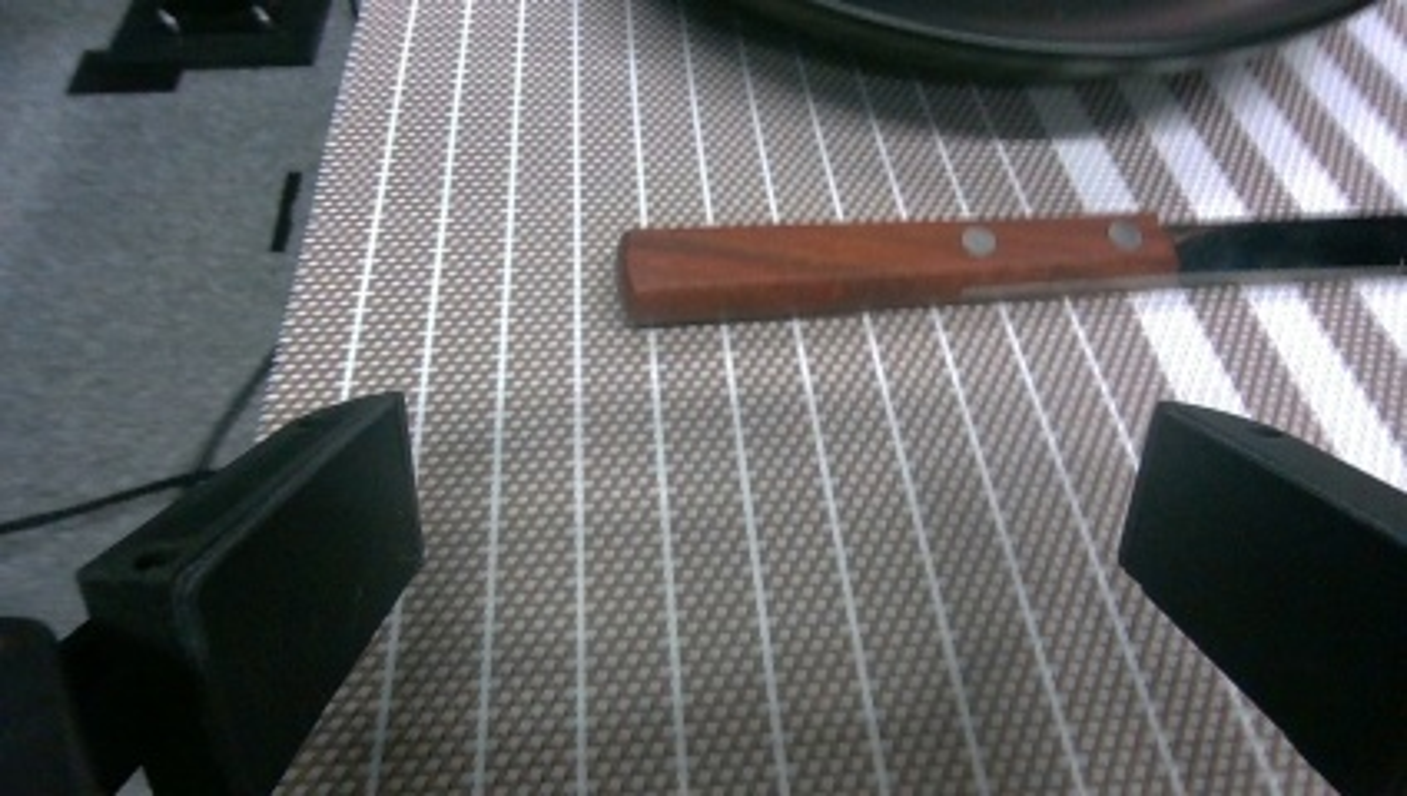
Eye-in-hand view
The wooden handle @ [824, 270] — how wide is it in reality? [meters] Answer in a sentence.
Edge to edge, the wooden handle @ [824, 270] spans 0.015 m.
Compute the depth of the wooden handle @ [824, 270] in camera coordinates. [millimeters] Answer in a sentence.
The depth of the wooden handle @ [824, 270] is 123 mm.
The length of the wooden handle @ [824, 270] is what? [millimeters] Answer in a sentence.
The longest visible dimension of the wooden handle @ [824, 270] is 101 mm.
